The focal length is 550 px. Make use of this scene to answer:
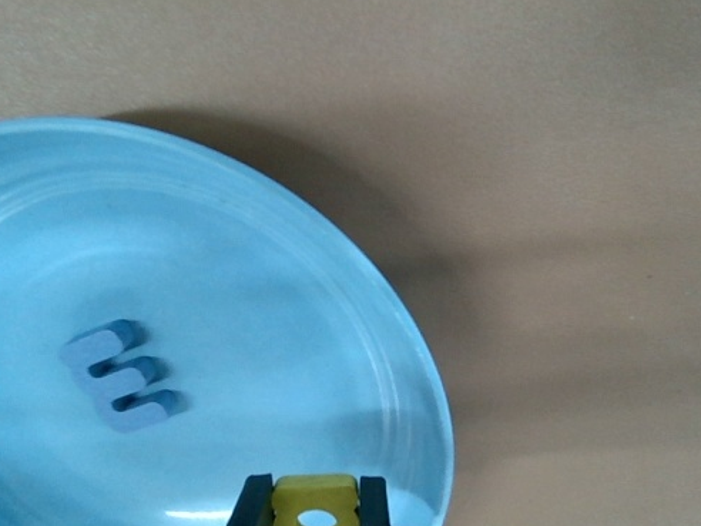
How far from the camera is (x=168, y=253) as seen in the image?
163mm

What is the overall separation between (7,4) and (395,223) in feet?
0.386

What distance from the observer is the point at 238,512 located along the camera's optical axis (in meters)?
0.135

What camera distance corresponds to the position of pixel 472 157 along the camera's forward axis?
0.490ft

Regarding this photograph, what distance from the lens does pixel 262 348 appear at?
0.171 metres

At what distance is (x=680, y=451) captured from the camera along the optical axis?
0.173 meters

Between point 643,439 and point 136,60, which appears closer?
point 136,60

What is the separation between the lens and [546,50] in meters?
0.139

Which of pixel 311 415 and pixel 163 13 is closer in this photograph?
pixel 163 13

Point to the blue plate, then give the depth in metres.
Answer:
(245, 278), 0.164 metres

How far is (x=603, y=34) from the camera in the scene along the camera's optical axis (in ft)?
0.448

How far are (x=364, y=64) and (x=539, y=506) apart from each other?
0.155m

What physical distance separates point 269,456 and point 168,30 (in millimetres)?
133

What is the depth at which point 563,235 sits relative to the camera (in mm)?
154

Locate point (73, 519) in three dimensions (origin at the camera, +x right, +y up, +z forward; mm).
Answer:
(-106, -98, 203)

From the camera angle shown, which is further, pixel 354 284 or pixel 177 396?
pixel 177 396

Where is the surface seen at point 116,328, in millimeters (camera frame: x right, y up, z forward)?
(-73, -21, 170)

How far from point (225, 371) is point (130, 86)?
8.8 cm
